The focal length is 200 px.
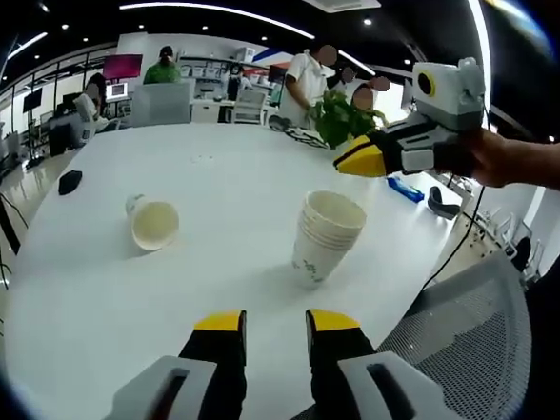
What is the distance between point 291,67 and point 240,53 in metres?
4.258

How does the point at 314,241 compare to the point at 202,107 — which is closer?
the point at 314,241

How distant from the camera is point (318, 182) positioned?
574 millimetres

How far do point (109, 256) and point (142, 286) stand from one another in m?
0.082

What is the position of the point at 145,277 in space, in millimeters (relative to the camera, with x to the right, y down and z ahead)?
(-172, 85, 203)

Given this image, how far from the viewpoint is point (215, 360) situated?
0.060 m

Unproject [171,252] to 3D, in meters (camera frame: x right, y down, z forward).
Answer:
(-0.153, 0.060, 0.250)

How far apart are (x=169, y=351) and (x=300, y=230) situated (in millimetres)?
197

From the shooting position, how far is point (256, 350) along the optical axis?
171mm

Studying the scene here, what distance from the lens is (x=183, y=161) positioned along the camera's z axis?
20.08 inches

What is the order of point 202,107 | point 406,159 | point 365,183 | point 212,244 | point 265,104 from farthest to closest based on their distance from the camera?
point 265,104 → point 202,107 → point 365,183 → point 212,244 → point 406,159

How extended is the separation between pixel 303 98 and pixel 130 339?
65.98 inches

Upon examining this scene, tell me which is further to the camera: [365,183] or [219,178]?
[365,183]

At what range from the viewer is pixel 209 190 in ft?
1.333

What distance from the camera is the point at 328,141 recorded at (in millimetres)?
812

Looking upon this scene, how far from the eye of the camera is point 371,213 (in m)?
0.485

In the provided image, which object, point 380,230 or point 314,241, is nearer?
point 314,241

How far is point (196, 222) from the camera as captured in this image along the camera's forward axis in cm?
31.7

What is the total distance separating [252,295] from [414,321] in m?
0.252

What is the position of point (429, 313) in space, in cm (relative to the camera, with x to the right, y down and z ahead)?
(25.2, 17.1, 23.2)

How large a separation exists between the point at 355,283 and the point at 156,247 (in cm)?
30.0

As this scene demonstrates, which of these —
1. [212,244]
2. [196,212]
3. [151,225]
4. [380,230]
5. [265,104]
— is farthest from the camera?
[265,104]

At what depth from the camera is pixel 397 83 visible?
4010 millimetres
